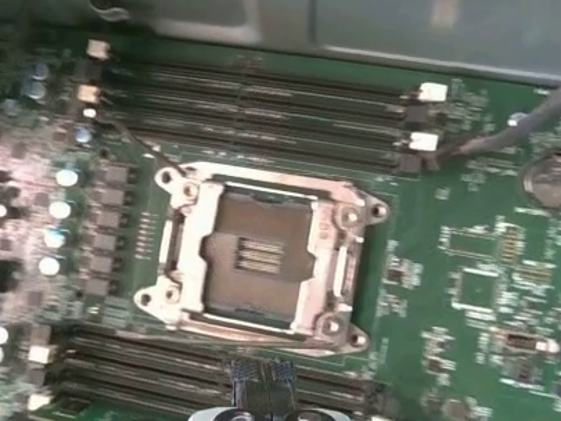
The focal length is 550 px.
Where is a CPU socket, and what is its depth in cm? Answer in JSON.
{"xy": [262, 245], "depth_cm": 23.8}
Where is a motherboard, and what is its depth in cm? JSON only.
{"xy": [176, 208], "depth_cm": 24.3}
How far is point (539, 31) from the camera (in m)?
0.185
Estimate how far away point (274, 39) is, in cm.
23.6
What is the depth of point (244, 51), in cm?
24.6
